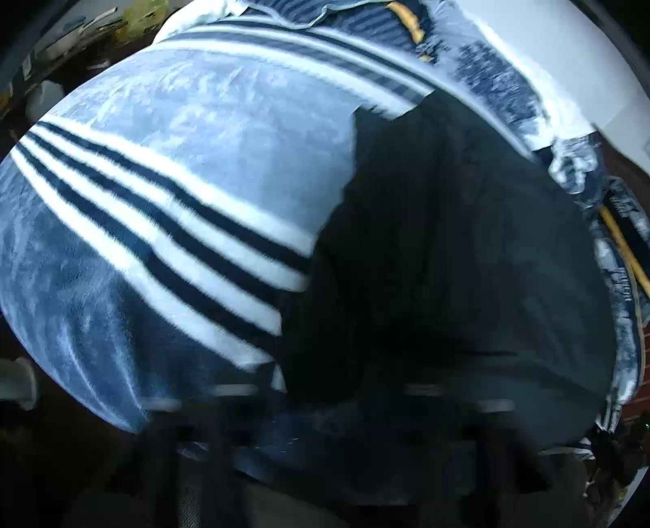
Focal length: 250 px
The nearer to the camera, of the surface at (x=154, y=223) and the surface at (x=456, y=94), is the surface at (x=154, y=223).
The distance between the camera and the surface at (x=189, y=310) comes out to 0.14 metres.
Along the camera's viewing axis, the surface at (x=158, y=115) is 0.18 metres out.
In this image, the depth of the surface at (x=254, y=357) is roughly 0.14 metres.
